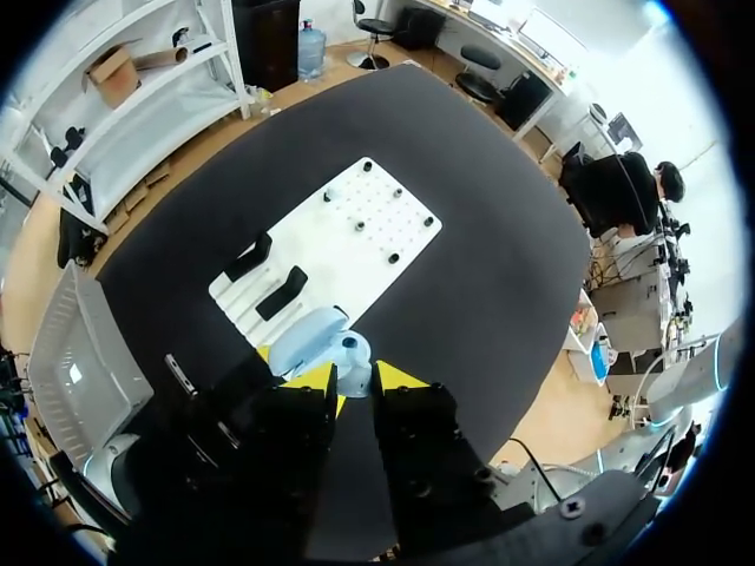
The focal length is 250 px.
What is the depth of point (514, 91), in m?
1.32
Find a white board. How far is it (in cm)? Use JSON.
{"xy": [319, 238], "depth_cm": 31.0}
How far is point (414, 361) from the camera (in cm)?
30.0
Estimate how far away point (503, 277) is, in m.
0.35
